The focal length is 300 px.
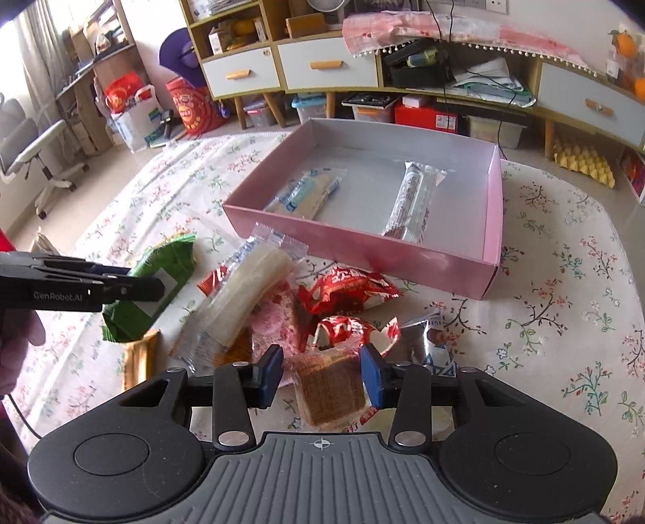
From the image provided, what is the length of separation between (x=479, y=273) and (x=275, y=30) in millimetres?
1148

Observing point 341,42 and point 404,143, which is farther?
point 341,42

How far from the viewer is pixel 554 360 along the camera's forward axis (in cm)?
17.8

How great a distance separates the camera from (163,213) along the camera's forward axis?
37.1 centimetres

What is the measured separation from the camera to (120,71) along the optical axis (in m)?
1.246

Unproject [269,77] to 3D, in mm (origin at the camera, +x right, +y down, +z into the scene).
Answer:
(-208, -789, 979)

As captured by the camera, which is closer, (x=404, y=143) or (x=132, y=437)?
(x=132, y=437)

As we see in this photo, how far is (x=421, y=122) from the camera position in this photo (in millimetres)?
929

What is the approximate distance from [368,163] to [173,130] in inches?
62.71

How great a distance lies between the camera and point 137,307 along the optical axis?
19.8 cm

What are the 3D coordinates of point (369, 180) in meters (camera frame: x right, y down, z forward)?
(0.055, -0.114, 0.337)

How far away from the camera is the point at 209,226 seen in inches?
13.06

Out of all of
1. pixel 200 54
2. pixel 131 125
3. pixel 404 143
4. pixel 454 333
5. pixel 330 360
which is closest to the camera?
pixel 330 360

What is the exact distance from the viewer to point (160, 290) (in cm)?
21.0

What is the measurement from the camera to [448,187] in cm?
31.2

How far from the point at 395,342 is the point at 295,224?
0.424ft

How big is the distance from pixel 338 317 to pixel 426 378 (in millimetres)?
122

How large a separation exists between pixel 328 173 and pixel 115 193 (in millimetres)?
1460

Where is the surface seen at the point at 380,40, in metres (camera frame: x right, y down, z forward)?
(0.185, -0.758, 0.729)

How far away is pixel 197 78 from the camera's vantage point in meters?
1.105

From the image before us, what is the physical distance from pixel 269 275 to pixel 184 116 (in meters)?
1.547

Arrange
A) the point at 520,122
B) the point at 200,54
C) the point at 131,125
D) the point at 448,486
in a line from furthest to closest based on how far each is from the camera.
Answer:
the point at 131,125 → the point at 200,54 → the point at 520,122 → the point at 448,486
